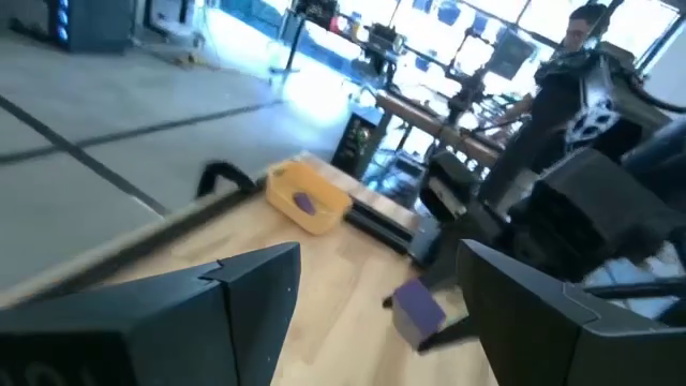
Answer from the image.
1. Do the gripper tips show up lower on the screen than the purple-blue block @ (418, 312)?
no
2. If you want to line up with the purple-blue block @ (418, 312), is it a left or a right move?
right
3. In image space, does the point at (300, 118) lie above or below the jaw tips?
above
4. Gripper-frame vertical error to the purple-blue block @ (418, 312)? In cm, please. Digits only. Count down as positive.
7.6
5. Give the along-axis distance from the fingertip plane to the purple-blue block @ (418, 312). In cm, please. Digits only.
6.9
